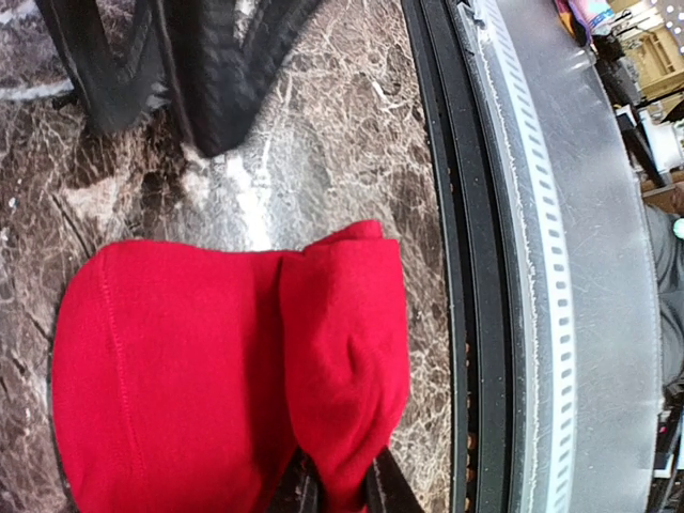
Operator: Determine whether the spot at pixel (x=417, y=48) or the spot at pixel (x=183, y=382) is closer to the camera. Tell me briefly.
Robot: Should be the spot at pixel (x=183, y=382).
